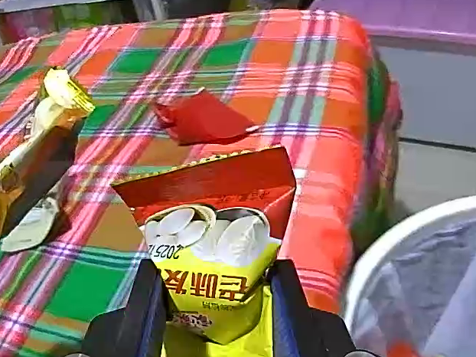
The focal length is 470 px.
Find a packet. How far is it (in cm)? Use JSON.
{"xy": [213, 218], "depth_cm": 11.5}
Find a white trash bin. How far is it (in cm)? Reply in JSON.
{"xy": [472, 277], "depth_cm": 33.5}
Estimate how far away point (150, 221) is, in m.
0.124
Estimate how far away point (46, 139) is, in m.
0.157
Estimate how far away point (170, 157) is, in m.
0.366
